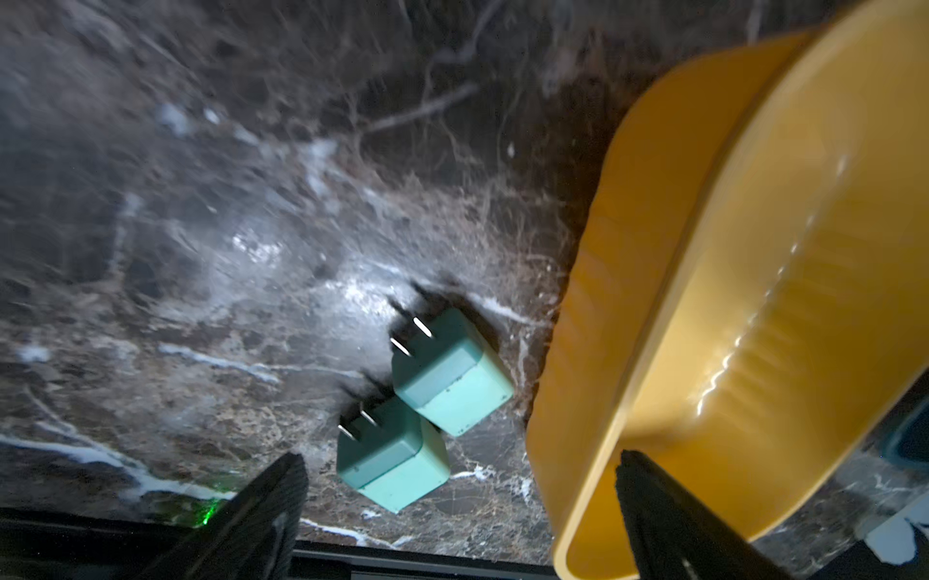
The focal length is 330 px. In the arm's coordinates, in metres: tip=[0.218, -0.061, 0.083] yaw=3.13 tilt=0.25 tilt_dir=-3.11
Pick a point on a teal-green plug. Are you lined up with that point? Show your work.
Teal-green plug: at (453, 381)
Going straight down, the gripper lands at: (428, 357)
Error right in the picture ≈ 0.009 m
Error up in the picture ≈ -0.011 m
Picture right, in the arm's axes = (cos(yaw), sin(yaw)) = (cos(3.13), sin(3.13)) = (-1.000, 0.012)
Picture up, in the arm's axes = (-sin(yaw), cos(yaw)) = (-0.012, -1.000)
Move = error right * picture right + error up * picture up = 0.009 * (-1.000, 0.012) + (-0.011) * (-0.012, -1.000) = (-0.009, 0.011) m
Target = tip + move = (0.218, -0.061) + (-0.009, 0.011) = (0.209, -0.050) m
Length of the move = sqrt((-0.009)^2 + 0.011^2) = 0.014 m
Lined up (within 0.02 m)? 0.014 < 0.02, so yes
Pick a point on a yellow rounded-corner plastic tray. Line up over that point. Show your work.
Yellow rounded-corner plastic tray: at (740, 341)
Going straight down, the gripper lands at: (428, 357)
Error right in the picture ≈ 0.204 m
Error up in the picture ≈ -0.039 m (measured parallel to the ground, though from here the point appears above the landing spot)
Picture right, in the arm's axes = (cos(yaw), sin(yaw)) = (cos(3.13), sin(3.13)) = (-1.000, 0.012)
Picture up, in the arm's axes = (-sin(yaw), cos(yaw)) = (-0.012, -1.000)
Move = error right * picture right + error up * picture up = 0.204 * (-1.000, 0.012) + (-0.039) * (-0.012, -1.000) = (-0.204, 0.041) m
Target = tip + move = (0.218, -0.061) + (-0.204, 0.041) = (0.014, -0.020) m
Length of the move = sqrt((-0.204)^2 + 0.041^2) = 0.208 m
Already lined up (within 0.02 m)? 0.208 >= 0.02, so no
